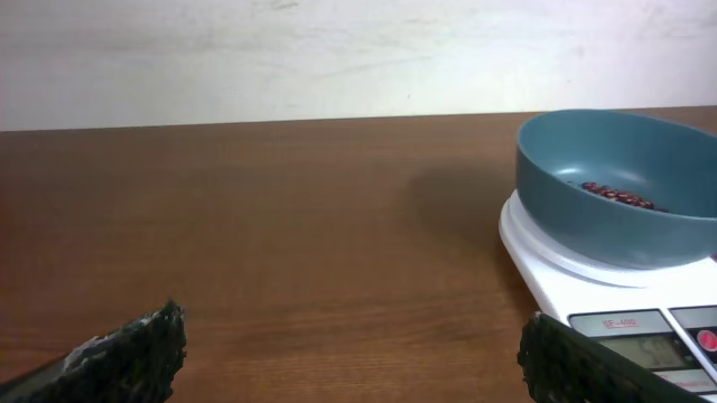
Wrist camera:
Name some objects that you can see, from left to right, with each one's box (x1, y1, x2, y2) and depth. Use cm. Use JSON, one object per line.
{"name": "white digital kitchen scale", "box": [500, 191, 717, 402], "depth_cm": 24.8}
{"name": "blue bowl", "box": [516, 110, 717, 269], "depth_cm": 31.2}

